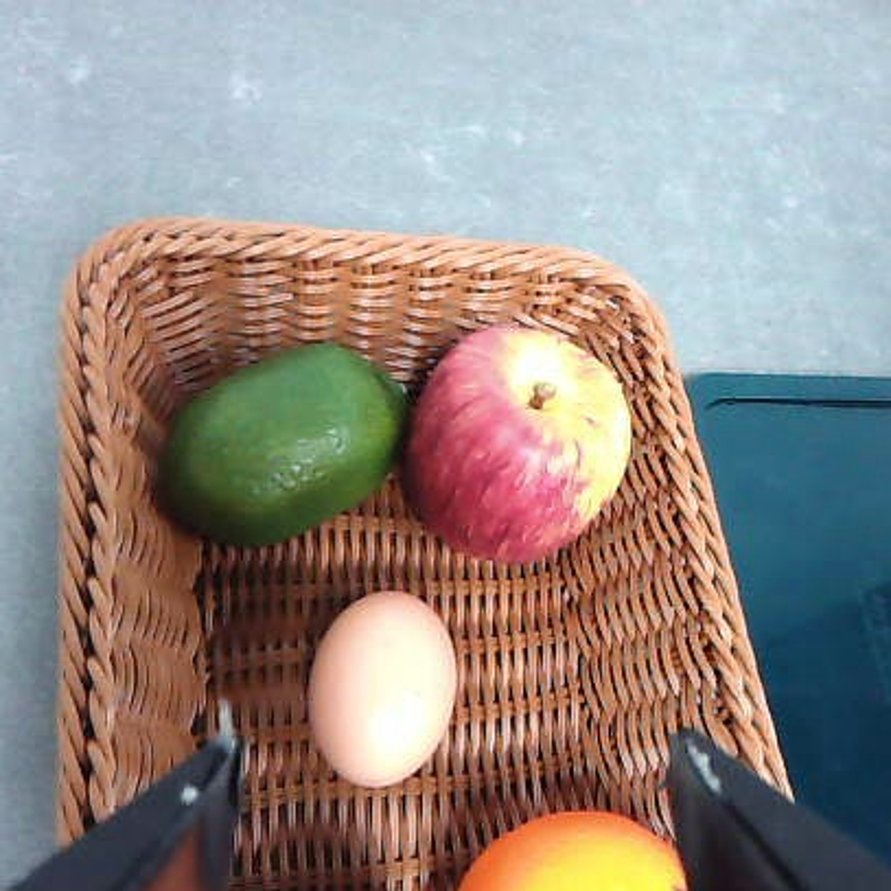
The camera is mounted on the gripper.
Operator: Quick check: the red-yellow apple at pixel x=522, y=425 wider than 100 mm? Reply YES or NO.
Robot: NO.
